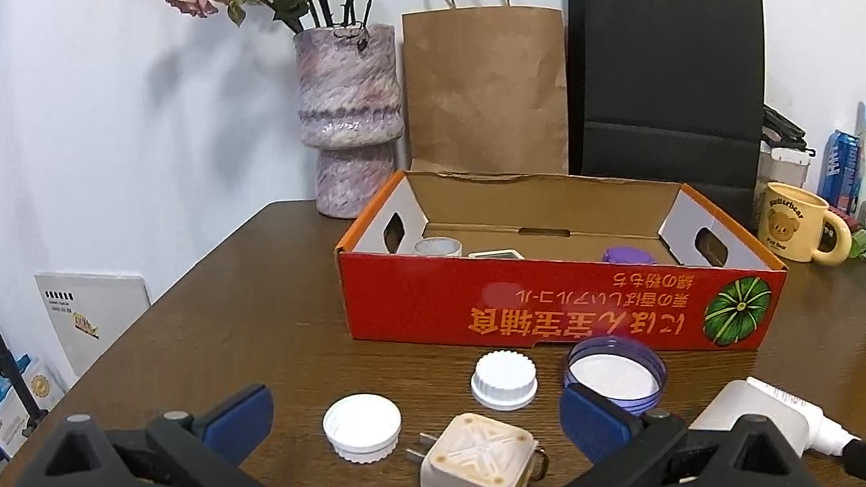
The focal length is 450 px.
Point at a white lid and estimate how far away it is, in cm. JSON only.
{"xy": [505, 376], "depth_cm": 25.9}
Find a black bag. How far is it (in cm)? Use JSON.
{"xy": [666, 55], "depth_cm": 42.1}
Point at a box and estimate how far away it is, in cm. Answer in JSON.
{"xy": [713, 289], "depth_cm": 25.9}
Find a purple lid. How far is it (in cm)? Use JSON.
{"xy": [629, 251], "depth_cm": 40.6}
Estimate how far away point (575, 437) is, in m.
0.124
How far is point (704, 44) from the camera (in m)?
0.403
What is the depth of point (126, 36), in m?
0.577
